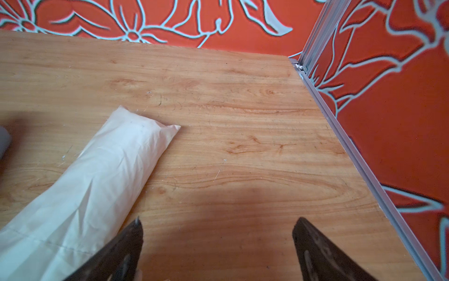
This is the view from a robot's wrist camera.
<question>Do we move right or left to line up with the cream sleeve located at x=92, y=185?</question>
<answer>left</answer>
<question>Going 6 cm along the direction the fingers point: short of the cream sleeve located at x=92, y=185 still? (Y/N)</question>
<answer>N</answer>
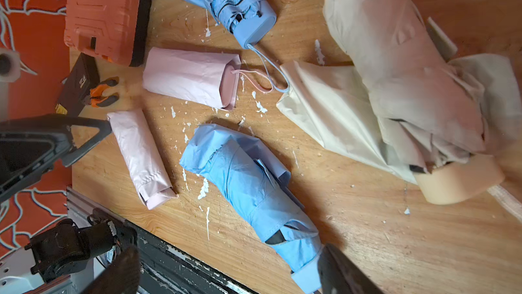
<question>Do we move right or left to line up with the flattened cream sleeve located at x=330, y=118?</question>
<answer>right</answer>
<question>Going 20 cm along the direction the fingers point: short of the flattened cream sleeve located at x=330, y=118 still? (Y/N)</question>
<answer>N</answer>
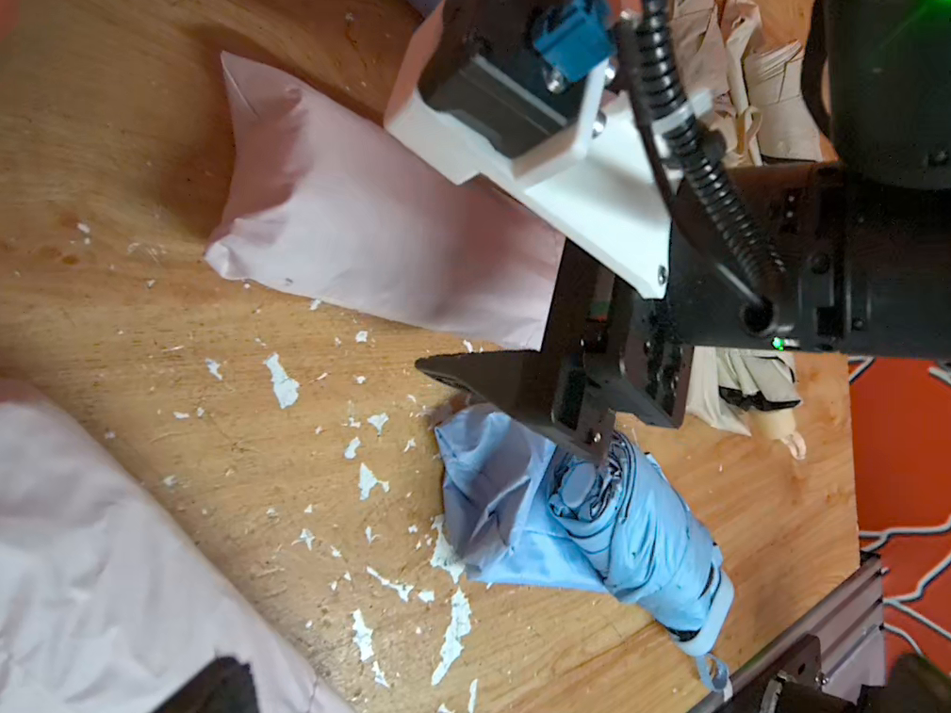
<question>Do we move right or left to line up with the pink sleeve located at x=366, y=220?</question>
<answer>left</answer>
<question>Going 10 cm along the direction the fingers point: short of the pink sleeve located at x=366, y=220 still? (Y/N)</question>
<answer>Y</answer>
